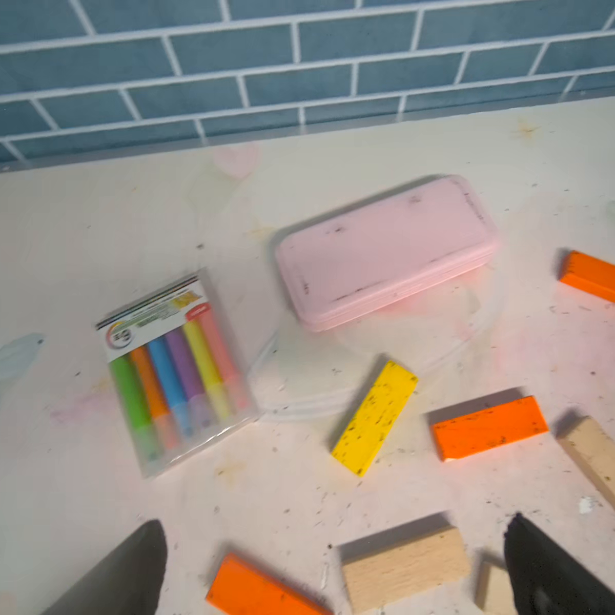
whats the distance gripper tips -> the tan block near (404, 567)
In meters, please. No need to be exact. 0.19
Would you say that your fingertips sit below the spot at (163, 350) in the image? yes
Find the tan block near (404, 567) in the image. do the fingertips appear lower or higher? higher
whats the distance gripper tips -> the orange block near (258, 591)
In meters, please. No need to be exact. 0.20
